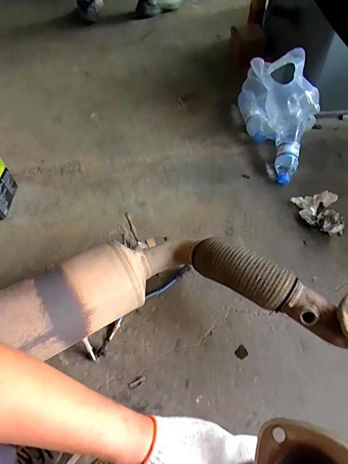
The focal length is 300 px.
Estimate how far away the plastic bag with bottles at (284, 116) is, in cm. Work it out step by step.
Edge pixels: (251, 61), (290, 179)
True size ≈ 36.8 cm
Size in pixels = √((290 − 251)² + (179 − 61)²) = 124 px
Distance = focal length × true size / size in pixels = 300 × 36.8 / 124 = 89.0 cm
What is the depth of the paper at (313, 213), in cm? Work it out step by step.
Edge pixels: (289, 200), (337, 200)
True size ≈ 12.4 cm
Size in pixels = 337 − 289 = 48 px
Distance = focal length × true size / size in pixels = 300 × 12.4 / 48 = 77.5 cm
